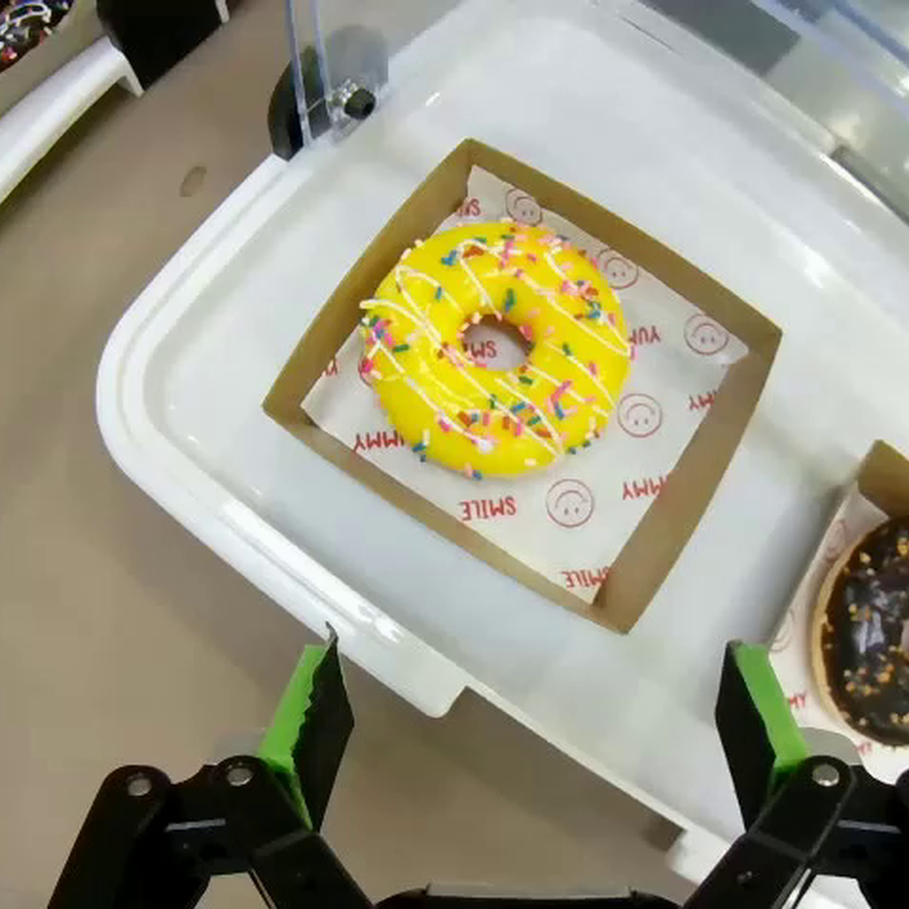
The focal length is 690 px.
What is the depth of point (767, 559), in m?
0.259
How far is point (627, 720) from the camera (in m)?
0.238
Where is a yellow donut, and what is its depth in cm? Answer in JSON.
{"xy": [485, 421], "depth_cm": 21.9}
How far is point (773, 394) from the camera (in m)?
0.271
